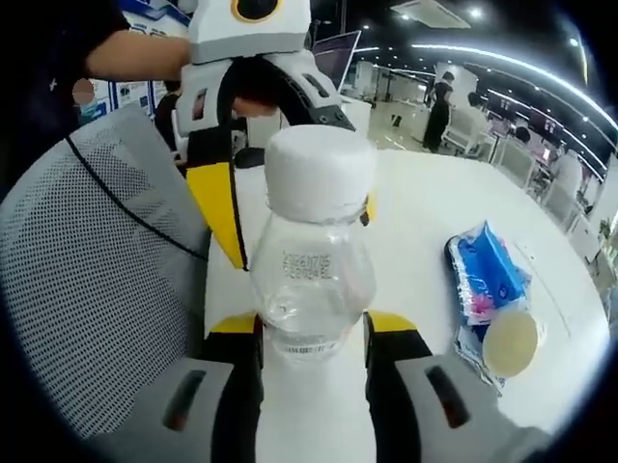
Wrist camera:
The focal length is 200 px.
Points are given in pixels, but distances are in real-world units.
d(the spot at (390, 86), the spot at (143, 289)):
243.9 in
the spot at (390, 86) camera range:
170.4 in
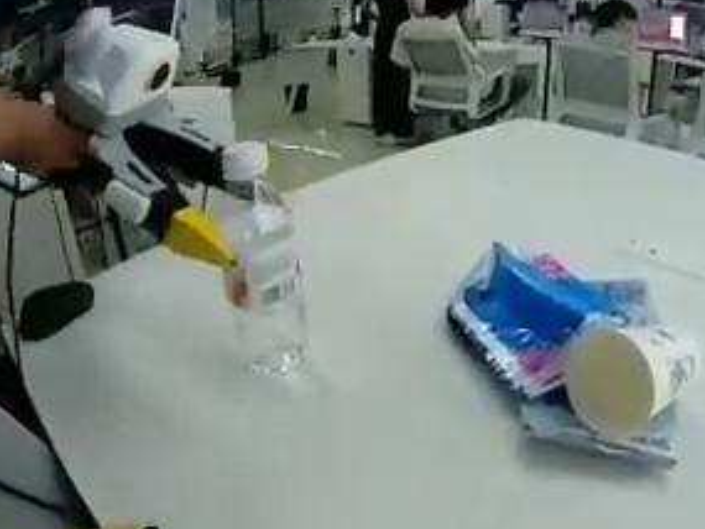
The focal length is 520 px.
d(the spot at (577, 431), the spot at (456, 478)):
3.3 in
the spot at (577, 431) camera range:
11.8 in
